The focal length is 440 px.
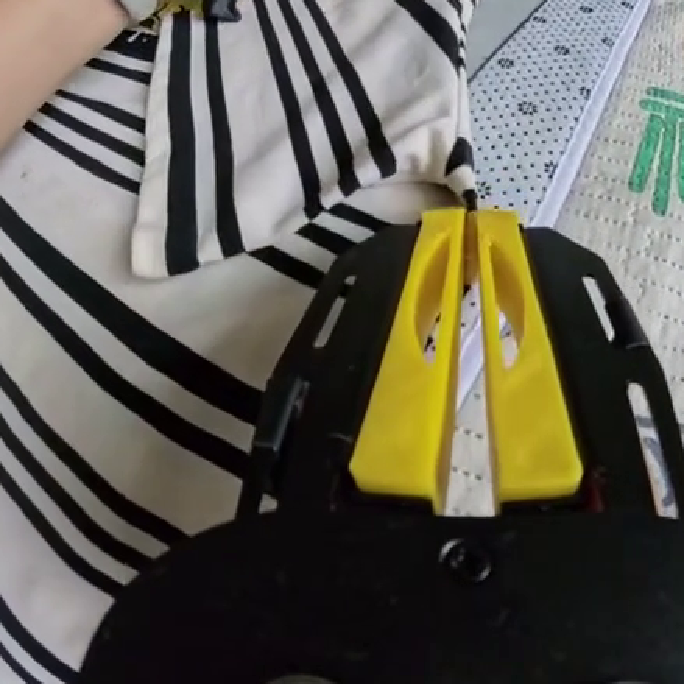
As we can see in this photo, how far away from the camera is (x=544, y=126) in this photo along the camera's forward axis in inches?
8.52

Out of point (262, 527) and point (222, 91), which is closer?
point (262, 527)

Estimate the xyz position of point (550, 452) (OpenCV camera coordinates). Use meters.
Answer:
(0.031, 0.018, 0.063)

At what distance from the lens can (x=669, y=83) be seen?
0.716ft

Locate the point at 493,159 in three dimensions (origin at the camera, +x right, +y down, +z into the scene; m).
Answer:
(0.081, -0.099, 0.215)

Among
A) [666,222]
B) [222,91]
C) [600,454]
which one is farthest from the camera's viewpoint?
[222,91]

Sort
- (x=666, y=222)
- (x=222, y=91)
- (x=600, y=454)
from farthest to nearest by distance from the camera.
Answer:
1. (x=222, y=91)
2. (x=666, y=222)
3. (x=600, y=454)

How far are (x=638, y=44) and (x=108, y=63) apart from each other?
0.446 m

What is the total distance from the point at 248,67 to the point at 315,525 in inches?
11.53

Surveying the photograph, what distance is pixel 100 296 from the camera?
0.222 m

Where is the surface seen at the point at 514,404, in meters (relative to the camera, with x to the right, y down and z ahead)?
(0.028, 0.011, 0.070)

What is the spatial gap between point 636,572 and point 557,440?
25mm

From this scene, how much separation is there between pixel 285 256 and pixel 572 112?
0.192 m

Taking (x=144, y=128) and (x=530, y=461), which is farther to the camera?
(x=144, y=128)

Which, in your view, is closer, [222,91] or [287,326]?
[287,326]

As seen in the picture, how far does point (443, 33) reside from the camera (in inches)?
8.93

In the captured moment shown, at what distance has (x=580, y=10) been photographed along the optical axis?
247 millimetres

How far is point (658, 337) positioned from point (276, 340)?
0.177 metres

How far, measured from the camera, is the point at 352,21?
0.852 ft

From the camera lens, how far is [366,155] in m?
0.213

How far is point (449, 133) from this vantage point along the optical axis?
0.658 feet

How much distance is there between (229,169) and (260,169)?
20mm

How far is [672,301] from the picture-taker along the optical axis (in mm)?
177
